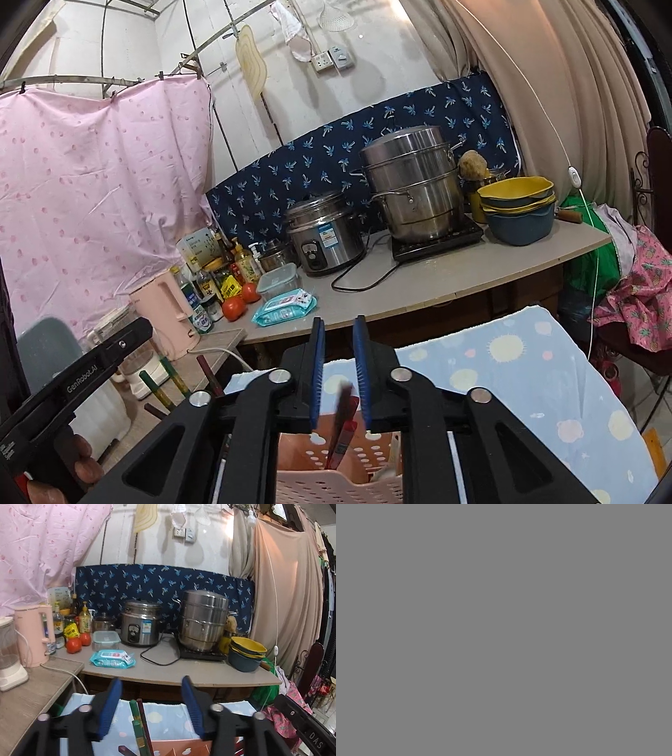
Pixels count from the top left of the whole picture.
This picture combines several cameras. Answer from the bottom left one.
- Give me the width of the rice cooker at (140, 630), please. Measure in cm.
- 22.1 cm.
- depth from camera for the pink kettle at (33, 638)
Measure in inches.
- 18.0 in.
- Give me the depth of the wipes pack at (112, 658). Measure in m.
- 0.638 m.
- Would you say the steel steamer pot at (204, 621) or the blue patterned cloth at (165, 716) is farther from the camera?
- The steel steamer pot.
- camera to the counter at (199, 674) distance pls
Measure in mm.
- 657 mm.
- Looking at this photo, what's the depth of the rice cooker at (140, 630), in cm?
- 83.6 cm.
